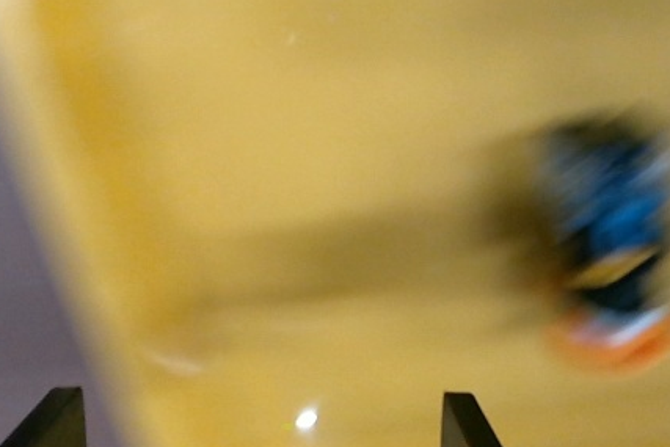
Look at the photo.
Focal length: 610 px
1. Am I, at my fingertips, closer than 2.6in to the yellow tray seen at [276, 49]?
No
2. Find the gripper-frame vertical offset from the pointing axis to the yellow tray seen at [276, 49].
Up 3.9in
